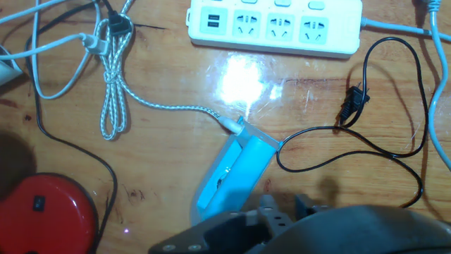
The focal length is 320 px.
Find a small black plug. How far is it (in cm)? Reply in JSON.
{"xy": [120, 25], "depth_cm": 40.2}
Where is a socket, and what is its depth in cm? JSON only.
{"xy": [313, 32], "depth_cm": 39.8}
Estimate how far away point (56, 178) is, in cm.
42.6
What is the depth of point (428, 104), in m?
0.425
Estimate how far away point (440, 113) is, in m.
0.424
